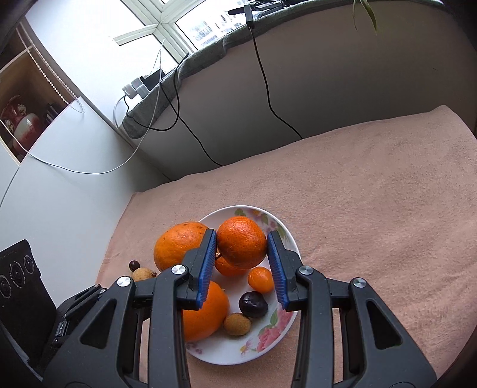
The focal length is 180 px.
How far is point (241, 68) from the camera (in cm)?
30.1
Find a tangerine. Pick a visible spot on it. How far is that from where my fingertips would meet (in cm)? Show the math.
Where the fingertips would meet: pixel (241, 239), depth: about 12.9 cm
Tangerine: pixel (241, 242), depth: about 10.7 cm
Ahead = object depth - fingertip depth = 10.7 - 12.9 = -2.2 cm
Right of the fingertips: about 0.0 cm
Down from the fingertips: about -0.5 cm
Total distance = sqrt(ahead^2 + right^2 + down^2) = sqrt((-2.2)^2 + 0.0^2 + (-0.5)^2) = 2.3 cm
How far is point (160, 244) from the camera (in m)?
0.17
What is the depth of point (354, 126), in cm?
21.8
